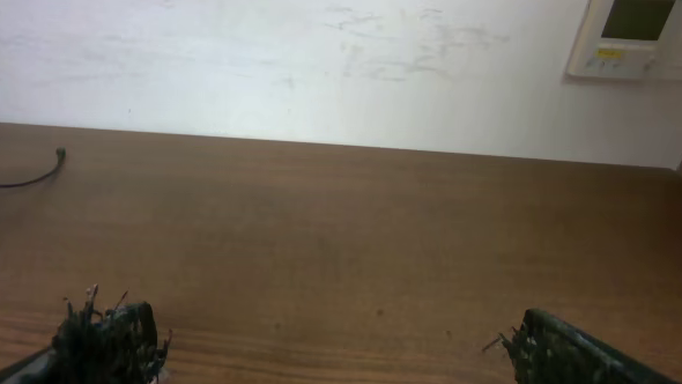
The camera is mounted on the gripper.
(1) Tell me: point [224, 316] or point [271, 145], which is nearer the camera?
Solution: point [224, 316]
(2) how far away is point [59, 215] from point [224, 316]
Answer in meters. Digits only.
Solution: 0.249
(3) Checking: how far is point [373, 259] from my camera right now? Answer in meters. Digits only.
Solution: 0.379
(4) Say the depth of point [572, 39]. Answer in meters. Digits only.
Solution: 0.533
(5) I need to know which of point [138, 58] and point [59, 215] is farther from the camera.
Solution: point [138, 58]
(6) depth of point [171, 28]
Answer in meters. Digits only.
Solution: 0.542
